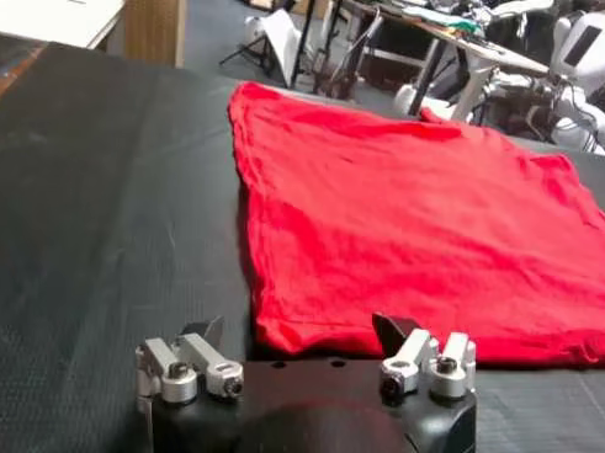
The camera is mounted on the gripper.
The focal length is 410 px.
[request] How long would a straight line from the spot at pixel (89, 147) to the spot at pixel (489, 64) be?
A) 195.1 inches B) 329.6 inches C) 68.3 inches D) 115.4 inches
[reply] C)
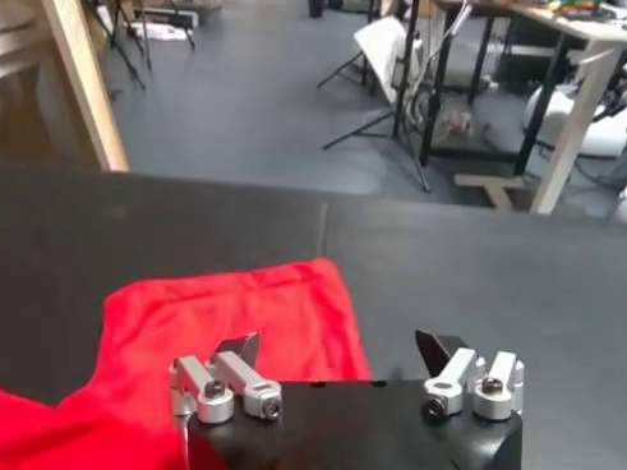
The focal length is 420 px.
[request] How long would a straight line from the spot at pixel (621, 299) to the spot at pixel (438, 284) be?
A) 4.9 inches B) 2.1 inches C) 7.4 inches D) 3.2 inches
[reply] A)
